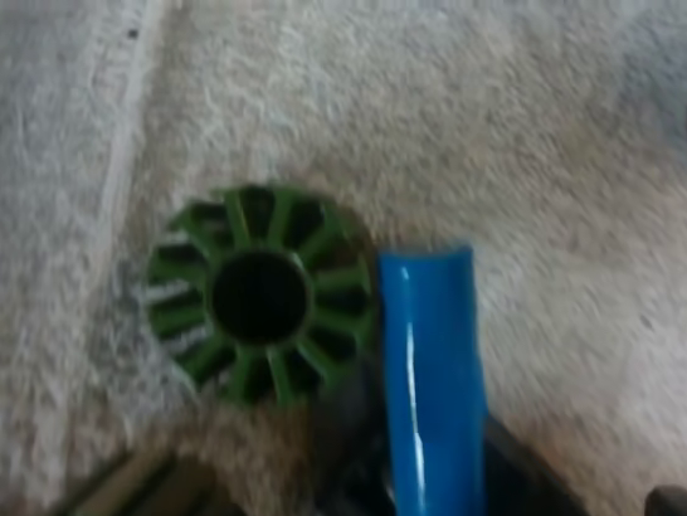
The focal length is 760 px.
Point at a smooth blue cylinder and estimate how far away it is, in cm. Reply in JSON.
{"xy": [434, 378], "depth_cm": 14.0}
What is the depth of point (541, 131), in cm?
17.1
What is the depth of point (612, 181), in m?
0.173
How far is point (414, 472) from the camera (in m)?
0.146
